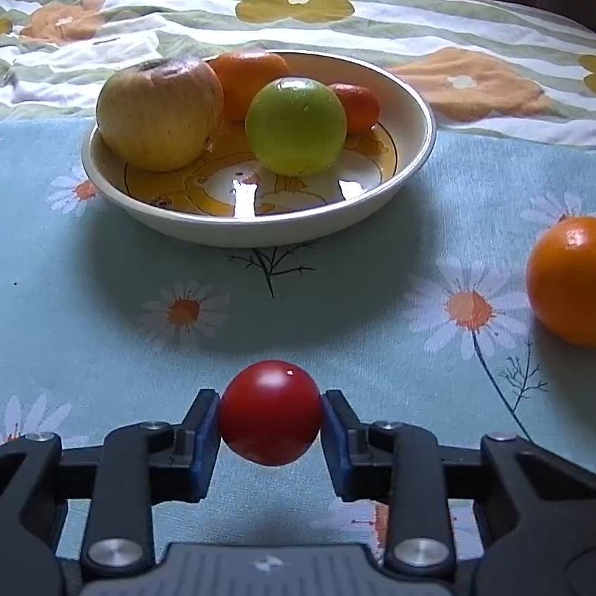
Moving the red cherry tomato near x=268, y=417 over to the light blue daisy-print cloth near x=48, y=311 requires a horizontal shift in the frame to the left.
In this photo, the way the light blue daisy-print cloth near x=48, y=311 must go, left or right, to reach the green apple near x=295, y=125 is right.
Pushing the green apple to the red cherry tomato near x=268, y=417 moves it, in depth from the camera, closer
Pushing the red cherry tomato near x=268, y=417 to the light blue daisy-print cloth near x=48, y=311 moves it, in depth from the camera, farther
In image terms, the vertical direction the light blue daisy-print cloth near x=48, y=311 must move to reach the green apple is up.
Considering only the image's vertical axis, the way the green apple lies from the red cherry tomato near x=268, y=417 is up.
